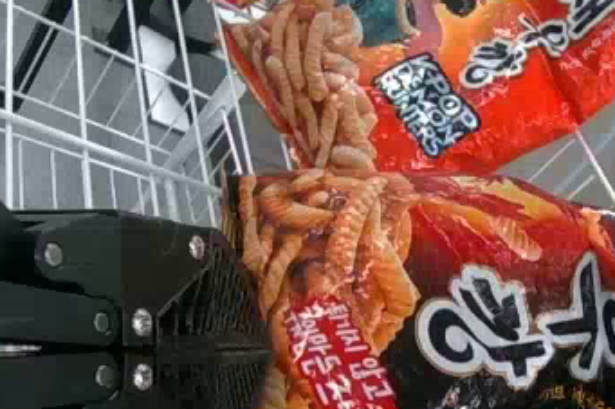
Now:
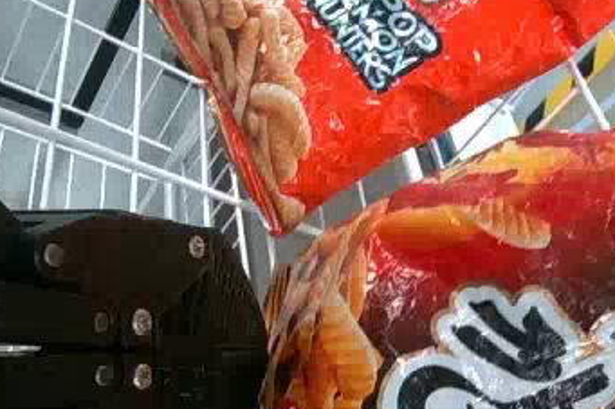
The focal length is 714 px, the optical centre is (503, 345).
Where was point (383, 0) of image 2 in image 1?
[435, 85]
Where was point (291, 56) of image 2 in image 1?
[364, 126]
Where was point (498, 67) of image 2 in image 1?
[521, 139]
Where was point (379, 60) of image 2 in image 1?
[433, 133]
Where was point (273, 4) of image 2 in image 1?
[350, 84]
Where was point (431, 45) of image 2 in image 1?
[473, 123]
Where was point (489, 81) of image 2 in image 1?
[513, 149]
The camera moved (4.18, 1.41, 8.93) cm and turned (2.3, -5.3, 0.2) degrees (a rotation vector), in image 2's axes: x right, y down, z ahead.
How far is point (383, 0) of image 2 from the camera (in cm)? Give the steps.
Same point in image 1: (435, 85)
Lens distortion: small
With the camera's turn undone = (435, 85) rotated by (-2.3, 5.3, -0.2) degrees = (501, 118)
Shift in x = 501 - 383 = 118 px
Pixels from centre = 501 - 503 = -2 px
Depth = (focal length × move right - pixels from centre × move ahead) / shift = (714 × 4.18 - (-2) × 8.93) / 118 = (2984.52 - (-17.86)) / 118 = 3002.38 / 118 = 25.4 cm
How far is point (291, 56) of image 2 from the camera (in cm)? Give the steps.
Same point in image 1: (364, 126)
Lens distortion: small
With the camera's turn undone = (364, 126) rotated by (-2.3, 5.3, -0.2) degrees = (432, 160)
Shift in x = 432 - 291 = 141 px
Pixels from centre = 432 - 503 = -71 px
Depth = (focal length × move right - pixels from centre × move ahead) / shift = (714 × 4.18 - (-71) × 8.93) / 141 = (2984.52 - (-634.03)) / 141 = 3618.55 / 141 = 25.7 cm
